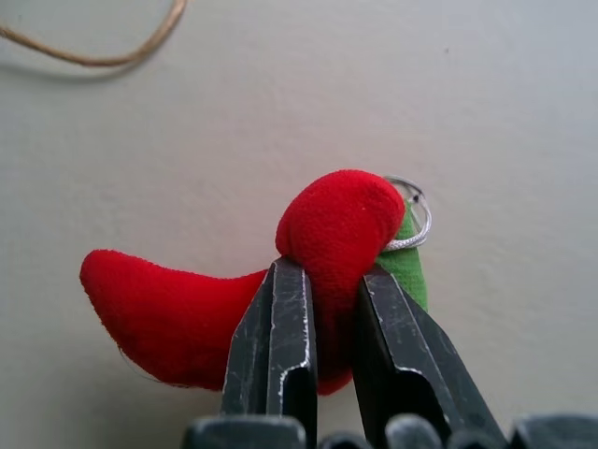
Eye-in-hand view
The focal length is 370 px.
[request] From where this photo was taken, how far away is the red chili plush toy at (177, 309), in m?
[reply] ~0.087 m
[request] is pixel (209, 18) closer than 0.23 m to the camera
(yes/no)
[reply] Yes
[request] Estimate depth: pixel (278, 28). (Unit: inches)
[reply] ~6.0 in
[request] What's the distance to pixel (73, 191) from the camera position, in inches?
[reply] ~5.3 in
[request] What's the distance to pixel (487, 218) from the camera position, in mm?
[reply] ~132 mm
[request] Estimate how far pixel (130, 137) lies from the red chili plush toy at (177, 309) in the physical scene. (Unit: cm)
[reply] ~8.4 cm
